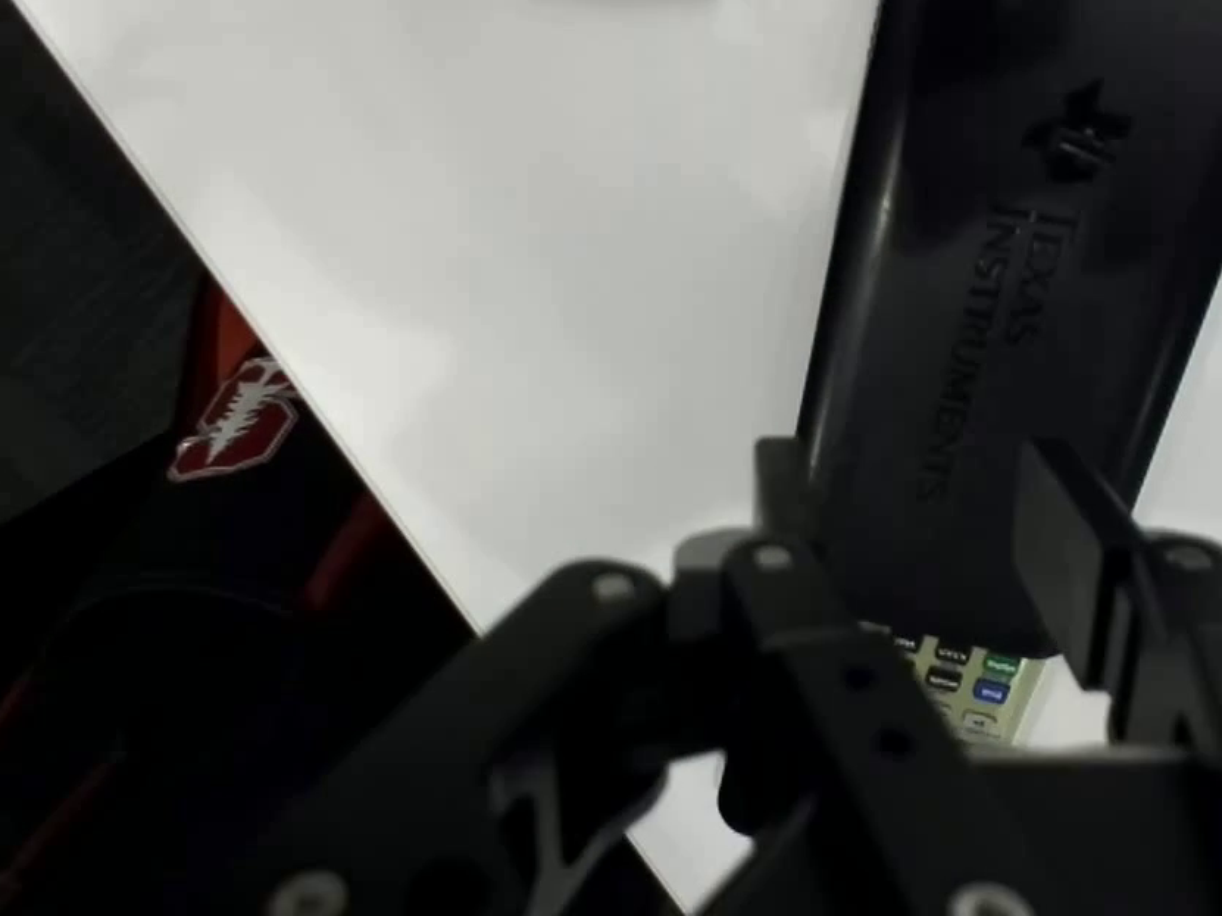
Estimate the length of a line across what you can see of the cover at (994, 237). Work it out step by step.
Actual size ~ 8.7 cm
Edges: (840, 203), (1214, 286)
Apparent size = sqrt((1214 - 840)**2 + (286 - 203)**2) = 383 px
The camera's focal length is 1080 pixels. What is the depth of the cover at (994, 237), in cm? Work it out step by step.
Distance = focal length * actual size / apparent size = 1080 * 8.7 / 383 = 24.5 cm
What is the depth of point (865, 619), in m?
0.313
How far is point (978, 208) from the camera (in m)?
0.247
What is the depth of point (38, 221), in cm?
114.7
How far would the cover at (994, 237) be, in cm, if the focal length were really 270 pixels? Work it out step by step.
Distance = focal length * actual size / apparent size = 270 * 8.7 / 383 = 6.1 cm
